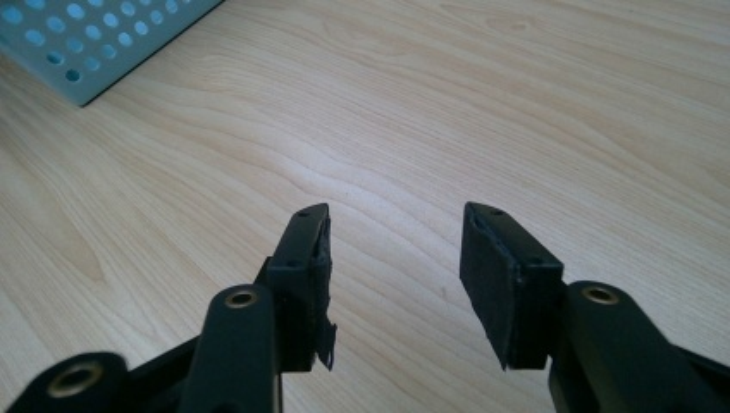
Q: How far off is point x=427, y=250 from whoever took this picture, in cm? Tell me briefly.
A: Point x=427, y=250 is at a depth of 19.3 cm.
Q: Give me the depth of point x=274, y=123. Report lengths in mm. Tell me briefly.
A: Point x=274, y=123 sits 249 mm from the camera.
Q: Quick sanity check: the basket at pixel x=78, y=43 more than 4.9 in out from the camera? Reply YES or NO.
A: YES
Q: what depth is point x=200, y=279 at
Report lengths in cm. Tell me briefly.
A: Looking through the camera, point x=200, y=279 is about 19.8 cm away.
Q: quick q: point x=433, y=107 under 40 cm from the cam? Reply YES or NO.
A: YES
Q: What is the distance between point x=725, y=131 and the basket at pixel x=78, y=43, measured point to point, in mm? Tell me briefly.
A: distance from point x=725, y=131 to the basket at pixel x=78, y=43 is roughly 408 mm
